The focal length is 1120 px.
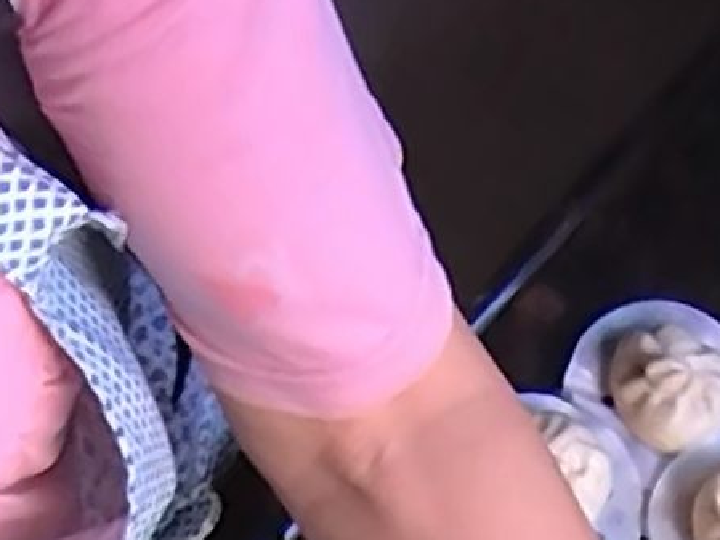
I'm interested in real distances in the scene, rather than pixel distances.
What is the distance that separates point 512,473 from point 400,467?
0.031 metres

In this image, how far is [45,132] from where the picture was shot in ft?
0.846

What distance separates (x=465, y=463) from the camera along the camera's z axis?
0.310 meters

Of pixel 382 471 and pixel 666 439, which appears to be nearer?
pixel 382 471

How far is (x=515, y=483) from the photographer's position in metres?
0.310

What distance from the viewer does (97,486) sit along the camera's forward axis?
36.3cm

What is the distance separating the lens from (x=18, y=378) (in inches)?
10.36

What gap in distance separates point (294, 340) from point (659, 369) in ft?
0.910

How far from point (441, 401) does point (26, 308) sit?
0.386ft

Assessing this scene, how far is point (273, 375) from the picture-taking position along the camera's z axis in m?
0.302

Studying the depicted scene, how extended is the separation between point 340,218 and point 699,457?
1.003 ft

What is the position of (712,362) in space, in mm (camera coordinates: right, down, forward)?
(168, 44, 523)

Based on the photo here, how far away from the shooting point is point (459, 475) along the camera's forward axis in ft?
1.013

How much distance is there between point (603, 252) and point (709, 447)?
0.421ft

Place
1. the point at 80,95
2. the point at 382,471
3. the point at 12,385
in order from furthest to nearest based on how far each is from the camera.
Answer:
the point at 382,471 → the point at 12,385 → the point at 80,95

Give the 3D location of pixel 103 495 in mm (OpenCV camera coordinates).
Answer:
(-81, 72, 363)

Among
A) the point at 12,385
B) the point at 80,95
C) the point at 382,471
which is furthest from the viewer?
the point at 382,471

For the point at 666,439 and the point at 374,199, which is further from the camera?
the point at 666,439

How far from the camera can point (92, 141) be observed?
0.248 m

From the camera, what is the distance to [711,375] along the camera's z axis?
0.517m

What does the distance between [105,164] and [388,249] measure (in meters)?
0.077

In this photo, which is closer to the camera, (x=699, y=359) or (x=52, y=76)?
(x=52, y=76)

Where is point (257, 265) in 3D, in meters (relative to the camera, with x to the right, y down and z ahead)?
(-0.024, -0.001, 0.265)
